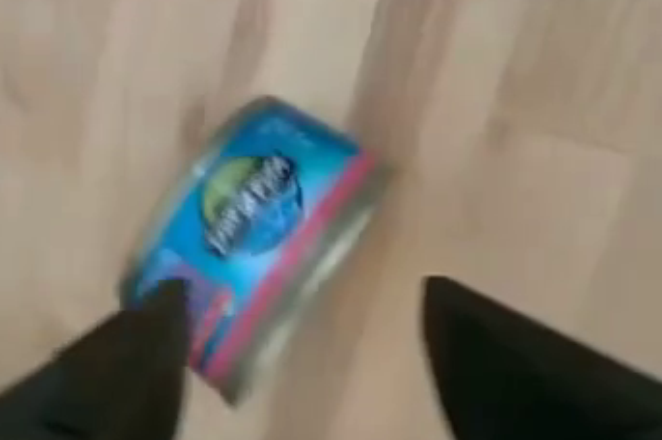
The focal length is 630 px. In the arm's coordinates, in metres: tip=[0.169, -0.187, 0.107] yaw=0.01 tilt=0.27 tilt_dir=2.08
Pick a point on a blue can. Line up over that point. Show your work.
Blue can: pixel (251, 240)
Where the gripper would land: (307, 256)
Offset right in the picture: about -0.014 m
Offset up in the picture: about 0.004 m
Picture right, in the arm's axes = (cos(yaw), sin(yaw)) = (cos(0.01), sin(0.01)) = (1.000, 0.010)
Picture up, in the arm's axes = (-sin(yaw), cos(yaw)) = (-0.010, 1.000)
Move = offset right * picture right + offset up * picture up = -0.014 * (1.000, 0.010) + 0.004 * (-0.010, 1.000) = (-0.014, 0.004) m
Target = tip + move = (0.169, -0.187) + (-0.014, 0.004) = (0.155, -0.183) m
Length of the move = sqrt((-0.014)^2 + 0.004^2) = 0.015 m
Lined up before moving (within 0.02 m)? 0.015 < 0.02, so yes
